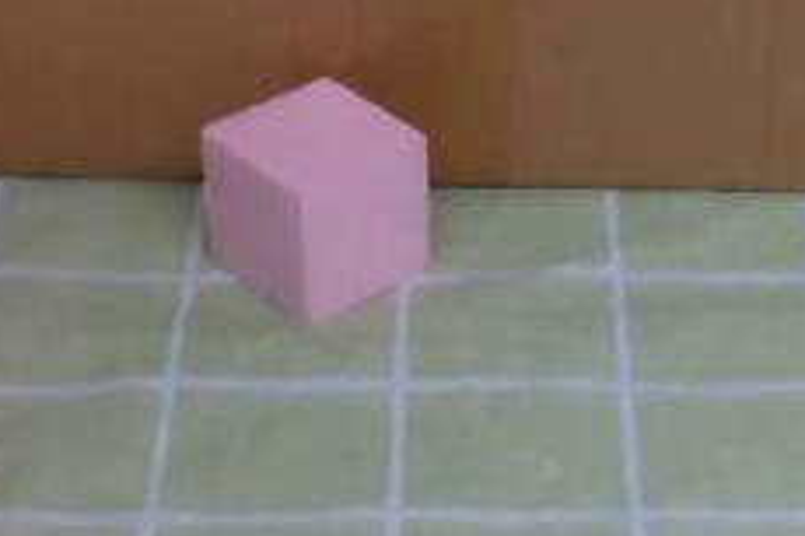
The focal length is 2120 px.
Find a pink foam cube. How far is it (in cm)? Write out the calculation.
Position in the image: (316, 194)
Edges: (210, 246), (427, 157)
Apparent span = √((427 − 210)² + (246 − 157)²) = 235 px
Actual span ≈ 5.8 cm
Distance from the camera = focal length × actual span ÷ apparent span = 2120 × 5.8 ÷ 235 = 52.3 cm
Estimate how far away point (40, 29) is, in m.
0.52
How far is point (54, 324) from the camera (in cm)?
50.8
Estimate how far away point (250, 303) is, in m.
0.52
